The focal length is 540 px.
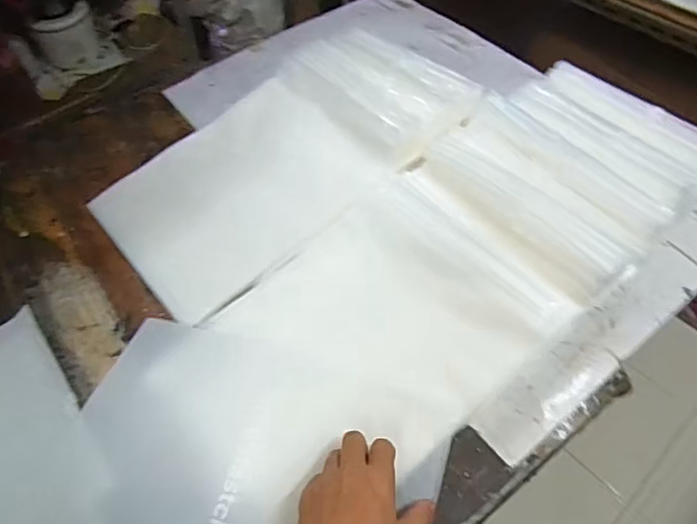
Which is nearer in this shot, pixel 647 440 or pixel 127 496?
pixel 127 496

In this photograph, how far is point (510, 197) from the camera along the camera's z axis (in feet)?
1.963

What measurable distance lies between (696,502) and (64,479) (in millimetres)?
1301

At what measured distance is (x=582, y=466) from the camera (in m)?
1.308

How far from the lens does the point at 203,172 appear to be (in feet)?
2.352

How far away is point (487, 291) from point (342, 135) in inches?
11.16

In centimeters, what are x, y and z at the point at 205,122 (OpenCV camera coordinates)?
(-21.4, -20.8, 80.0)

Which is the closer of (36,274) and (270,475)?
(270,475)

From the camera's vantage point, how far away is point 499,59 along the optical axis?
83.1 centimetres

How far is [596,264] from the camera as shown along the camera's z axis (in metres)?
0.531

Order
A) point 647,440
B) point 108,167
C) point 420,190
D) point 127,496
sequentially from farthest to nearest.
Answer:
point 647,440 > point 108,167 > point 420,190 > point 127,496

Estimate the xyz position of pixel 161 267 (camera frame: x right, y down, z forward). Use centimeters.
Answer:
(-22.4, 0.7, 64.2)

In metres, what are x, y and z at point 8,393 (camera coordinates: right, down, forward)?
(-0.349, 0.134, 0.546)

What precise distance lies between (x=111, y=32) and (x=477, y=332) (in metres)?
1.617

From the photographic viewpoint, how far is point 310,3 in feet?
6.990

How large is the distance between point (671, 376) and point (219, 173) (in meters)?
1.171

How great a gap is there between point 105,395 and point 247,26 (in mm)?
1789

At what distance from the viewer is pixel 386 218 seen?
0.621 m

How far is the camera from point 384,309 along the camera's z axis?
561 millimetres

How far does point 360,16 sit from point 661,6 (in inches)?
26.25

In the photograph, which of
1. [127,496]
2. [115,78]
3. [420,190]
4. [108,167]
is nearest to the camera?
[127,496]

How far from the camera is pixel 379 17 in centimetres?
95.2

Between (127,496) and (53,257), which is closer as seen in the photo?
(127,496)
